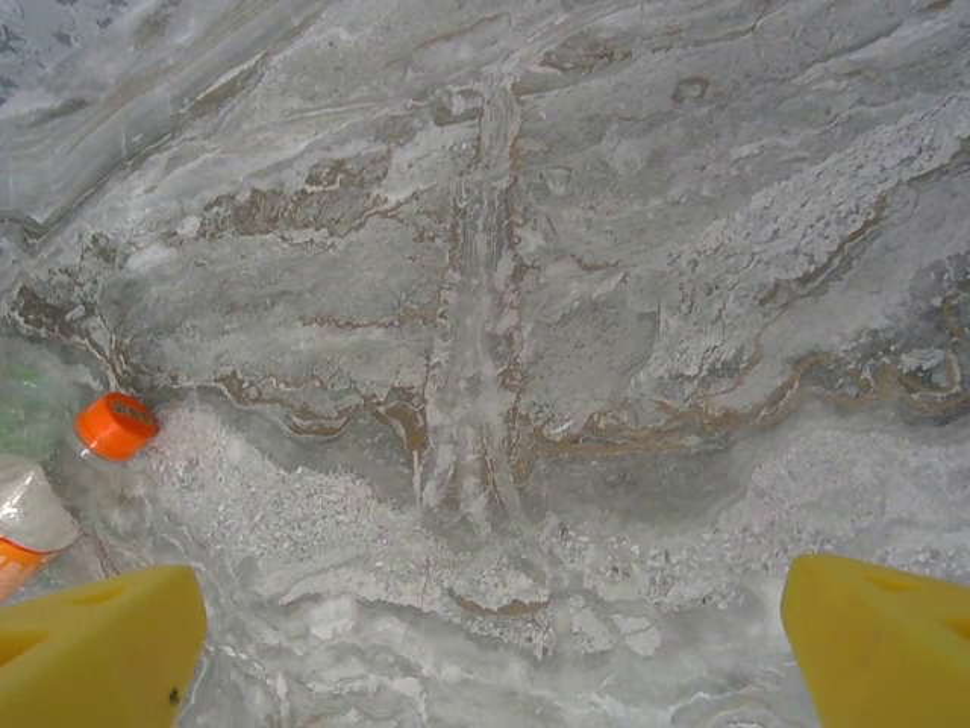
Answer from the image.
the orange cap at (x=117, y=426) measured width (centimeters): 3
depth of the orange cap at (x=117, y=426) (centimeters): 28
